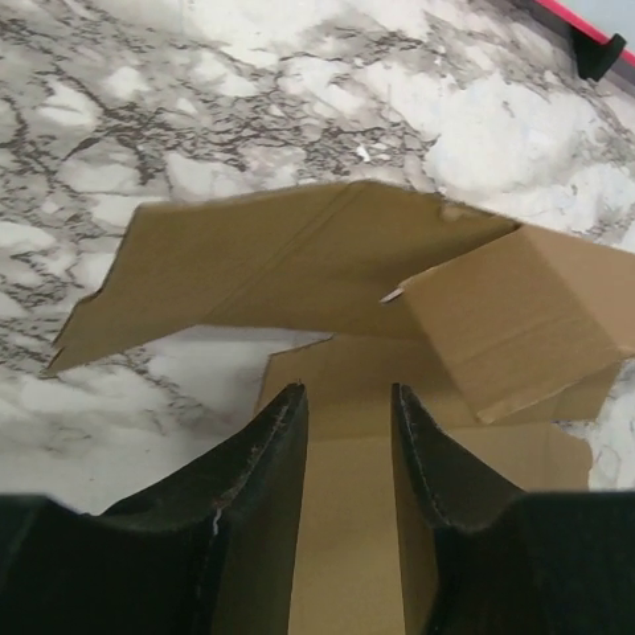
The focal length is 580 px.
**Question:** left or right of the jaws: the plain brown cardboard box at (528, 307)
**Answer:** For the plain brown cardboard box at (528, 307), it's right.

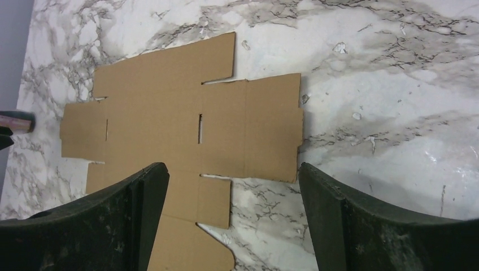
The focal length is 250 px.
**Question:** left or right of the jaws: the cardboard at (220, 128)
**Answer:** For the cardboard at (220, 128), it's left.

